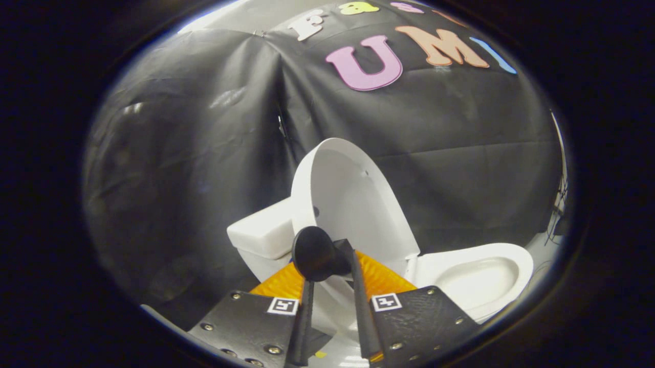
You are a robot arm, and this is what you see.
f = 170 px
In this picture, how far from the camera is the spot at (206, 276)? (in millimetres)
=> Maybe 443 mm.
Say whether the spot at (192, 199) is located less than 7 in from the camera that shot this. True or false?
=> False
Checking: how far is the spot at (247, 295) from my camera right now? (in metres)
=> Approximately 0.063 m.
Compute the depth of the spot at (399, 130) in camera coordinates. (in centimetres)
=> About 49.1 cm from the camera.
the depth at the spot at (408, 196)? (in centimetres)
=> I'd estimate 54.4 cm.
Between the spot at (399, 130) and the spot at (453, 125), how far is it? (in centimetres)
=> Looks like 19.0 cm.
